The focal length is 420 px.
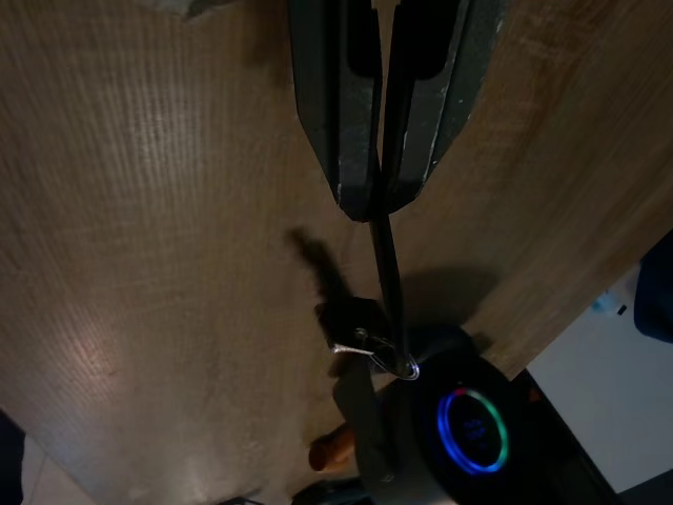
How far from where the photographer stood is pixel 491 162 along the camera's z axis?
0.262m

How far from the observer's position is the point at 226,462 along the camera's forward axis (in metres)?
0.515

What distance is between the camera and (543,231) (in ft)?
1.195

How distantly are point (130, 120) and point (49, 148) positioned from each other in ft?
0.102

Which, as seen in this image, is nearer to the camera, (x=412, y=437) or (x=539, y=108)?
(x=539, y=108)

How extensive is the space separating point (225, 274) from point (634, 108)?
0.287 meters

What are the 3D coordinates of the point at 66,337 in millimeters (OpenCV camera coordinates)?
(-153, 43, 235)

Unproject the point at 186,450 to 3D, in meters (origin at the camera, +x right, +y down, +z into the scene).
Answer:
(-0.160, 0.201, 0.441)

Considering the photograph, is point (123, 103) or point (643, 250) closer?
point (123, 103)

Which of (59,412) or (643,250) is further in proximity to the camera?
(643,250)

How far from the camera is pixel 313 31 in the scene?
0.063 m

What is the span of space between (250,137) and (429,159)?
11.6cm

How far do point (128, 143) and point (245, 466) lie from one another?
513 mm

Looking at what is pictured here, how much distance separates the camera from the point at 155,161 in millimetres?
170

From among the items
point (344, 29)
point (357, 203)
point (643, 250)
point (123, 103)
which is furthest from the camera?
point (643, 250)

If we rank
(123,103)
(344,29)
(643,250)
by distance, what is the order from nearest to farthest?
(344,29) → (123,103) → (643,250)

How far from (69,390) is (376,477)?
0.250 m

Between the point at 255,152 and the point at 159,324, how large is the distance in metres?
0.134

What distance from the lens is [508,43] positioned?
0.647 feet

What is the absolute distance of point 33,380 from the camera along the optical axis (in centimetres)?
25.3

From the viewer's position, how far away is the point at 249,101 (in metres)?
0.166

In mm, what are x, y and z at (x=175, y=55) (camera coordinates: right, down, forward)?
(-56, -71, 143)

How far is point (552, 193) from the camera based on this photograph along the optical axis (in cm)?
32.1
